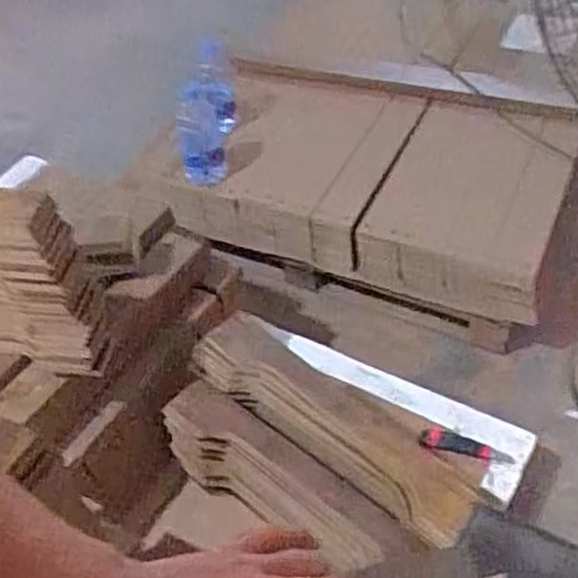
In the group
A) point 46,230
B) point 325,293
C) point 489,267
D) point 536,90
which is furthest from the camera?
point 536,90

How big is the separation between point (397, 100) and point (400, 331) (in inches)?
23.36

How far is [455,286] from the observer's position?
65.43 inches

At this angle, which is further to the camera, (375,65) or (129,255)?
(375,65)

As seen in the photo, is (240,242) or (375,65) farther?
(375,65)

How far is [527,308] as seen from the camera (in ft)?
5.271

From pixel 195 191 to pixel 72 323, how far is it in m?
0.799

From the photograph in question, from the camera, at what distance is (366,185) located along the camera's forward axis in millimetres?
1777

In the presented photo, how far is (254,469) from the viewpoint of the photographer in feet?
4.023

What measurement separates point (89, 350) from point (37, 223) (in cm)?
22.7

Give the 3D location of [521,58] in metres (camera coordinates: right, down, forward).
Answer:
(0.632, -0.626, 2.004)

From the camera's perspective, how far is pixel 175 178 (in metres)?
1.822

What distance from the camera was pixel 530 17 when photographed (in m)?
1.835

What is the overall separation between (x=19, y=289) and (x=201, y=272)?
431 millimetres

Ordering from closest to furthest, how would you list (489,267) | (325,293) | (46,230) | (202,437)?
(46,230)
(202,437)
(489,267)
(325,293)

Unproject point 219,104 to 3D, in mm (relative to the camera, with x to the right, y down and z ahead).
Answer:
(-163, -431, 1727)

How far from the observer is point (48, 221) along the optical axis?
3.292 ft

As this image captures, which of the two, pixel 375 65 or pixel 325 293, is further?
pixel 375 65

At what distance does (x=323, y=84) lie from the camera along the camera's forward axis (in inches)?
77.26

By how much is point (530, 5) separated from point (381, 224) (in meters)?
0.651

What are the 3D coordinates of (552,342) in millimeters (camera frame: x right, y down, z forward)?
(596, 121, 1647)

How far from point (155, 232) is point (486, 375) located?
0.812 m

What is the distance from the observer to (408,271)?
1.688 metres
